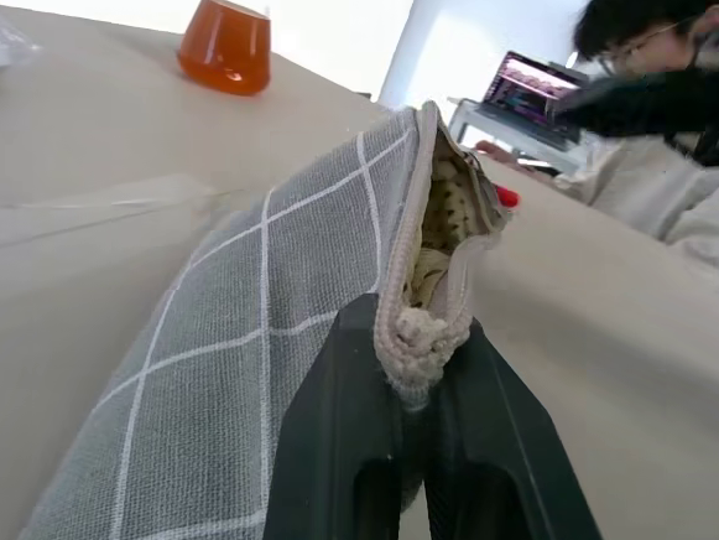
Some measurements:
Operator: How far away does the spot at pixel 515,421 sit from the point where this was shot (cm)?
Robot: 6.2
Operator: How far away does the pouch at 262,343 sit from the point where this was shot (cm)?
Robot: 11.6
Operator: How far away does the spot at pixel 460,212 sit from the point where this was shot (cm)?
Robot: 12.7
